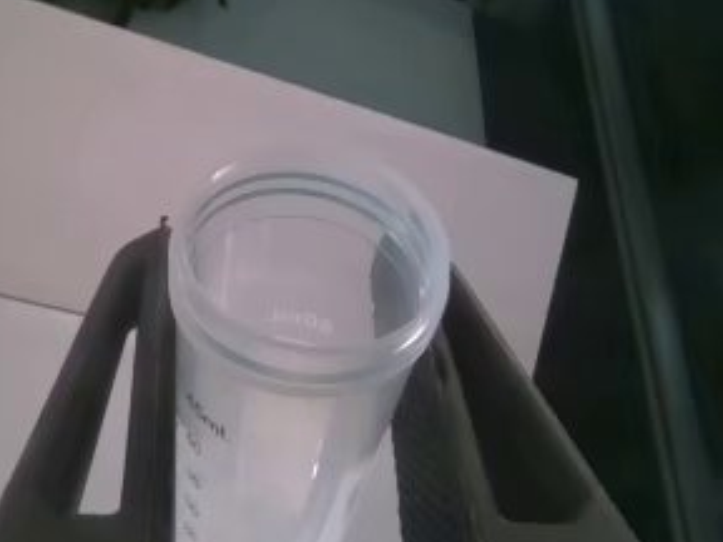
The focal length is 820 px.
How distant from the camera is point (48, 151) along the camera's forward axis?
1058mm

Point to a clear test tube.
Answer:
[297, 402]

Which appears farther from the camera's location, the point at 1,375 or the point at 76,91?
the point at 76,91

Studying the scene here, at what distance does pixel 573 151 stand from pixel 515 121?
0.428 m

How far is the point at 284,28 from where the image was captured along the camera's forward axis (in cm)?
449.0

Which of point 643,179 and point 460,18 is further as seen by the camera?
point 460,18

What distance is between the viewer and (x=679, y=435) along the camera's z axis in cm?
394.6

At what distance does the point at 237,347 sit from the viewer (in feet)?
0.319

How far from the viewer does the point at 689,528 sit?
3.790 metres

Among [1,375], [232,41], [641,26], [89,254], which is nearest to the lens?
[1,375]

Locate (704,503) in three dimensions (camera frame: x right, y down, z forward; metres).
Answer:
(1.481, 1.030, 3.884)

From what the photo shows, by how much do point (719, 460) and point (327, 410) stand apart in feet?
14.138

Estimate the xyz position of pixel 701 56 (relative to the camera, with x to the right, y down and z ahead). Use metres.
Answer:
(1.663, -1.070, 4.477)

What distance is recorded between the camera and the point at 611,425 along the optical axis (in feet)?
13.548

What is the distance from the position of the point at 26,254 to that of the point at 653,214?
384.5 cm

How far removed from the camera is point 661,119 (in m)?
4.624

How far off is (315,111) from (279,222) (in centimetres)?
116.2

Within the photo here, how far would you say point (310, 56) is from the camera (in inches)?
177.86
